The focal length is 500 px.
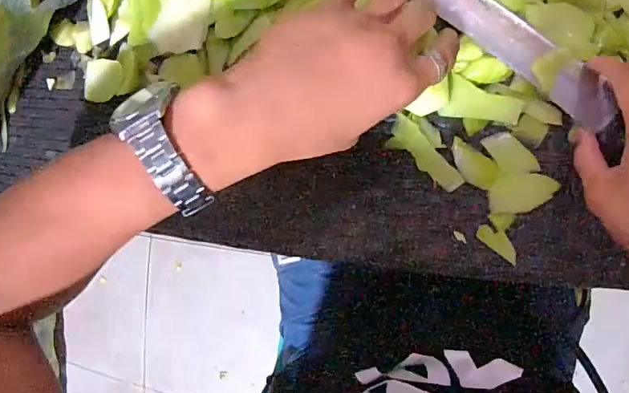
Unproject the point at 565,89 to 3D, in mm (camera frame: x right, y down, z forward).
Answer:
(183, -76, 323)

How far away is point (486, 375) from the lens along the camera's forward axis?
382 millimetres

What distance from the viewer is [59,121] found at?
42.6 cm

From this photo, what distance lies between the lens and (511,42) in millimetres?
329

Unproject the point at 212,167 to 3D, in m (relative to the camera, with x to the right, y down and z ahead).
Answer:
(-0.052, -0.014, 0.248)

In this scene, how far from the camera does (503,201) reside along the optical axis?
34.1 cm

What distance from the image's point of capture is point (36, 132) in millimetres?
432

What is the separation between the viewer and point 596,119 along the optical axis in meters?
0.322

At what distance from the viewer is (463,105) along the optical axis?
350mm

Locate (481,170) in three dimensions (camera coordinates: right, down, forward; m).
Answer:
(0.120, -0.018, 0.344)

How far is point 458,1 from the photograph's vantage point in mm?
337

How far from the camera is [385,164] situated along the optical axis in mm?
362
